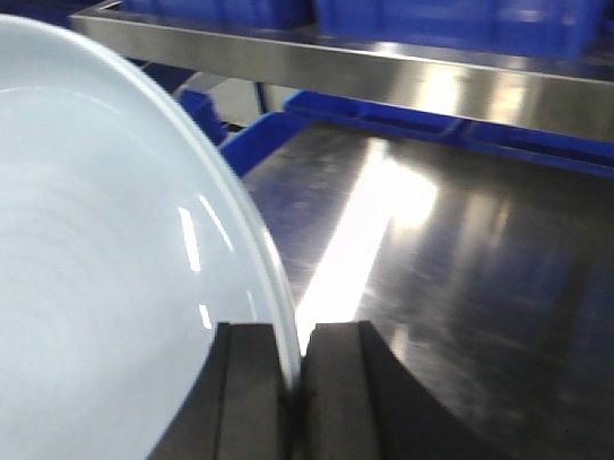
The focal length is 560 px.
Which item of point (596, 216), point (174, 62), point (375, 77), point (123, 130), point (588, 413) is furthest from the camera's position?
point (174, 62)

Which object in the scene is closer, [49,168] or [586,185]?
[49,168]

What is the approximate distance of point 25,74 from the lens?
14.4cm

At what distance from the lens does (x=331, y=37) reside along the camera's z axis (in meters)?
0.622

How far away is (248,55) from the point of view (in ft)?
2.117

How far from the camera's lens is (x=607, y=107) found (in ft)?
1.650

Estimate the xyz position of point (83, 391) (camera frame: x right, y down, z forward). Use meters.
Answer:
(-0.060, 0.044, 0.152)

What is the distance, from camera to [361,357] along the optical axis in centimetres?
9.8

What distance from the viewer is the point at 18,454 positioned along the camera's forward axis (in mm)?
155

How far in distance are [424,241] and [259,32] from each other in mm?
334

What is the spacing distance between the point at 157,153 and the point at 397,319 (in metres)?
0.339

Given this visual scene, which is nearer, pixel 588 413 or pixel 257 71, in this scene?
pixel 588 413

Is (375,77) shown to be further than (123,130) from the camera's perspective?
Yes

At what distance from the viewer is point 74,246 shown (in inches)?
5.91

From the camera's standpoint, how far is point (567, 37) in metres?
0.483

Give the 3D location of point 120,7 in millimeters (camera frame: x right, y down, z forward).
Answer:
(-266, -319, 785)

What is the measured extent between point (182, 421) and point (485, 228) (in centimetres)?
46.8

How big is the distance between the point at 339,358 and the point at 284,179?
0.530 meters

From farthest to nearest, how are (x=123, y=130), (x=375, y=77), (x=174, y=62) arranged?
(x=174, y=62), (x=375, y=77), (x=123, y=130)

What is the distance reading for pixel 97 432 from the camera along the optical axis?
151 mm

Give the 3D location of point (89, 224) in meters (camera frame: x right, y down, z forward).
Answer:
(-0.058, -0.002, 0.149)

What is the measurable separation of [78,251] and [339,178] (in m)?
0.474

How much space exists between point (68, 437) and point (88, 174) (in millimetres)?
71
